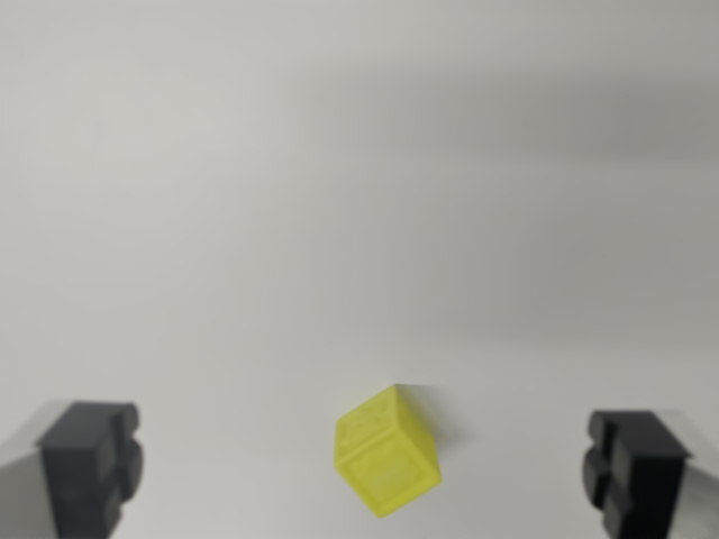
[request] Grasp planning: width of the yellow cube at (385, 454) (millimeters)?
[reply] 69
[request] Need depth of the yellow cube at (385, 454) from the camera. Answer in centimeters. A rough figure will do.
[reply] 39
